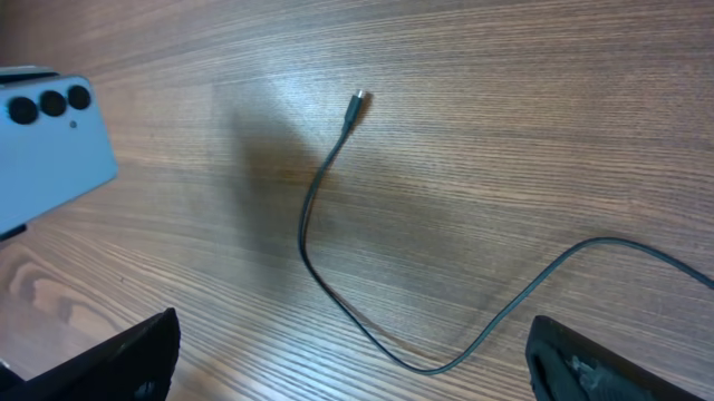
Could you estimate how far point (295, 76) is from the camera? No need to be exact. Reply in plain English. I'd estimate 37 cm.
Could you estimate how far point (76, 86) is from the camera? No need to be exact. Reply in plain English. I'd estimate 21 cm.
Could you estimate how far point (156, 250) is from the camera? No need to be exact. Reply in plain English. I'd estimate 47 cm.
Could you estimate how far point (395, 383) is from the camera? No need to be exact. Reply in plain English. I'd estimate 31 cm.
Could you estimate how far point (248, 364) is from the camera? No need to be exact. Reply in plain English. I'd estimate 39 cm.
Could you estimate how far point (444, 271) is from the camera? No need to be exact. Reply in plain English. I'd estimate 29 cm.
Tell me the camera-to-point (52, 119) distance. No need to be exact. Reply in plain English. Depth: 20 cm.
